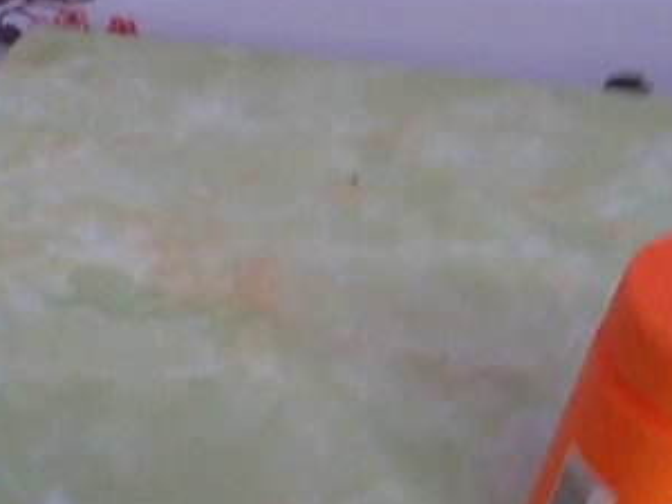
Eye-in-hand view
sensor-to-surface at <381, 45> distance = 50.9 centimeters
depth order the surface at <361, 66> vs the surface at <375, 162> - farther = the surface at <361, 66>
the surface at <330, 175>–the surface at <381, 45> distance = 12.8 centimeters
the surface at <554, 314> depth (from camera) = 35.8 centimeters
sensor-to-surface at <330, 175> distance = 41.4 centimeters
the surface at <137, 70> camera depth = 47.4 centimeters
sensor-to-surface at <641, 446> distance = 20.7 centimeters
